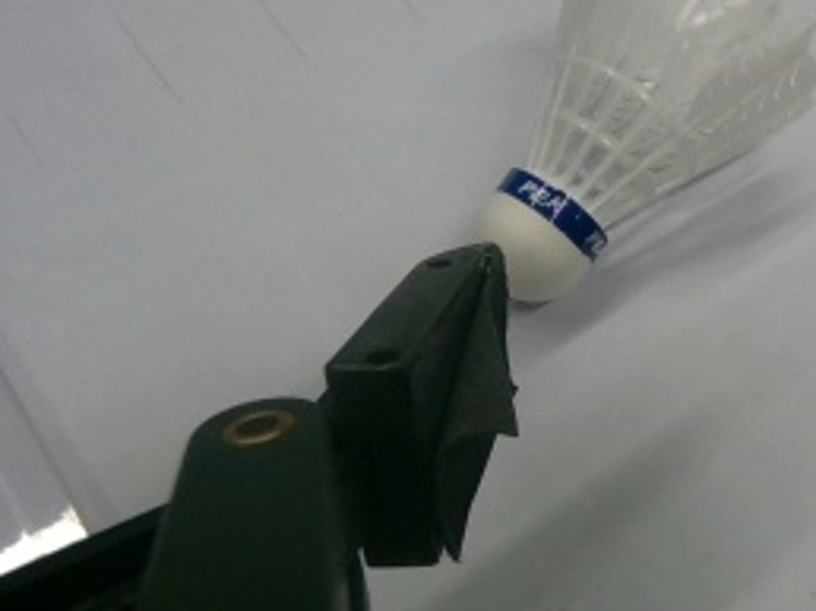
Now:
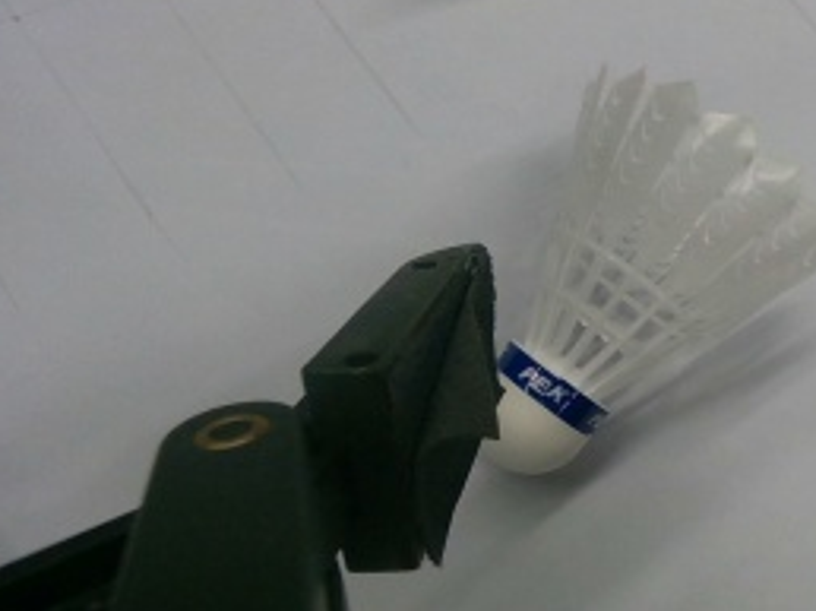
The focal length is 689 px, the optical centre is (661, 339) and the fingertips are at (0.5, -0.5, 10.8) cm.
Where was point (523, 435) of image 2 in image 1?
[522, 245]
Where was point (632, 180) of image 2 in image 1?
out of view
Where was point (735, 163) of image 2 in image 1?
out of view
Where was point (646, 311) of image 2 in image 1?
[639, 120]
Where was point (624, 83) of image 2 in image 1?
out of view
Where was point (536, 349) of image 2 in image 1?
[536, 167]
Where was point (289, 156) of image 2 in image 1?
[298, 39]
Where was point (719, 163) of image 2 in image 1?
out of view
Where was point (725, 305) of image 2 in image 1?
[717, 118]
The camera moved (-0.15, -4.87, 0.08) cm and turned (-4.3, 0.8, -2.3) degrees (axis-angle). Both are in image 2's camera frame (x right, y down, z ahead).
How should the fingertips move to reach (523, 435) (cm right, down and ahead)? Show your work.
Same point in image 1: (522, 245)
Lens distortion: small
With the camera's turn undone = (522, 245) rotated by (4.3, -0.8, 2.3) degrees = (515, 186)
Shift in y = 186 − 435 = -249 px
Pixels from centre = 186 − 339 = -153 px
Depth = (focal length × move down − pixels from centre × move ahead) ÷ shift = (689 × (-4.87) − (-153) × 0.08) ÷ (-249) = (-3355.43 − (-12.24)) ÷ (-249) = -3343.19 ÷ (-249) = 13.4 cm
Right of the camera = (x − centre x) × depth ÷ focal length = (523 − 661) × 13.4 ÷ 689 = -2.7 cm
Down from the camera = (y − centre y) × depth ÷ focal length = (435 − 339) × 13.4 ÷ 689 = 1.9 cm
Offset = (right, down, depth) − fingertips = (-2.7, 1.9, 13.4) − (0.5, -0.5, 10.8) = (-3.2, 2.4, 2.6) cm
Would closing now pinch that exact spot? no
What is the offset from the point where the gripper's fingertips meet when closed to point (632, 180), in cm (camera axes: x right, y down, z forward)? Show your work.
Same point in image 1: out of view, so can't triangulate
Depth ≈ 12.8 cm
Right of the camera = (x − centre x) × depth ÷ focal length = (632 − 661) × 12.8 ÷ 689 = -0.5 cm
Down from the camera = (y − centre y) × depth ÷ focal length = (180 − 339) × 12.8 ÷ 689 = -3.0 cm
Offset = (right, down, depth) − fingertips = (-0.5, -3.0, 12.8) − (0.5, -0.5, 10.8) = (-1.0, -2.5, 2.0) cm
Would closing now pinch that exact spot? no
